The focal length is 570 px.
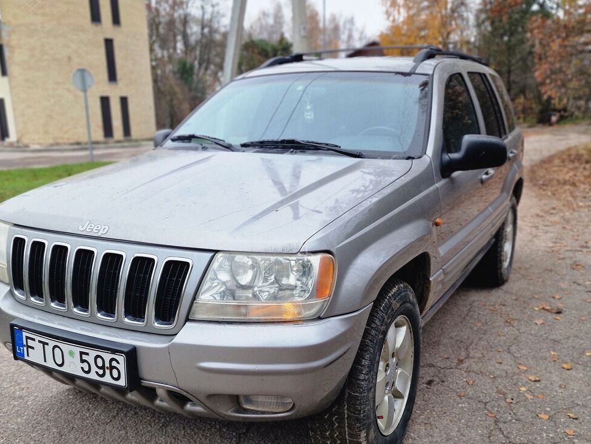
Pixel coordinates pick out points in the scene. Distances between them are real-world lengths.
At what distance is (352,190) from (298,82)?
4.86 feet

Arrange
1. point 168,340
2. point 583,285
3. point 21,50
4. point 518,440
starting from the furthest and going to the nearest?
point 21,50 > point 583,285 > point 518,440 > point 168,340

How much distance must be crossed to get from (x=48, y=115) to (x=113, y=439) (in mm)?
33003

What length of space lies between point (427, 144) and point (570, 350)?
6.33 ft

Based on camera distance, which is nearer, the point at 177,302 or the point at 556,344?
the point at 177,302

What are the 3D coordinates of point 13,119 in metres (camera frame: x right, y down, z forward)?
(-15.75, -5.67, 32.70)

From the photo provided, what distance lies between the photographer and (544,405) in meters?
3.18

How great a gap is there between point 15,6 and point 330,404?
114 ft

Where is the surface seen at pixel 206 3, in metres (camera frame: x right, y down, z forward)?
(-7.34, -17.92, 48.53)

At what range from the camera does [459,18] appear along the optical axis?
31.2 meters

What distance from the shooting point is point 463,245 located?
364cm

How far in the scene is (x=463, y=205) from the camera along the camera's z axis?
141 inches

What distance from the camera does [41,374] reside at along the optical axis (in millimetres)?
3594

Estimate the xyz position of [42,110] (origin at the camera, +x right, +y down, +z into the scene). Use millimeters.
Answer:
(-13957, -6112, 32336)

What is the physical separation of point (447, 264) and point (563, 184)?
33.0ft

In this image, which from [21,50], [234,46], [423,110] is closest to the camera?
[423,110]

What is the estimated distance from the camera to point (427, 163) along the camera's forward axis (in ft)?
10.1

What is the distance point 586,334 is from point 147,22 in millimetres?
44411

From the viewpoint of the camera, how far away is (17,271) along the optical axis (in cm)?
259

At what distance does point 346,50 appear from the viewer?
465 centimetres

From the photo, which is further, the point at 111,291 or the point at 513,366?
the point at 513,366

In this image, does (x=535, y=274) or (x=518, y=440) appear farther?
(x=535, y=274)

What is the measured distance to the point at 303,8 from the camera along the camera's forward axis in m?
10.3
